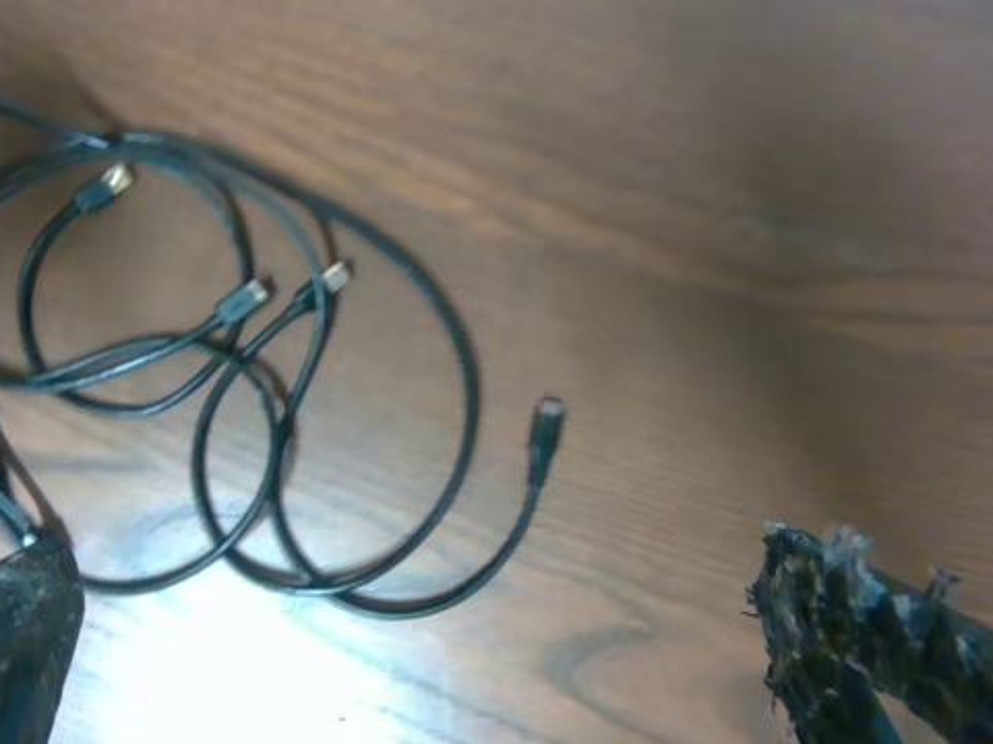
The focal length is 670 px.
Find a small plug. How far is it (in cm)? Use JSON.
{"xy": [547, 420], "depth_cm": 35.9}
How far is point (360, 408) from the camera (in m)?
0.364
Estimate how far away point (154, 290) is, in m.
0.378
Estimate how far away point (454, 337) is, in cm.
36.7
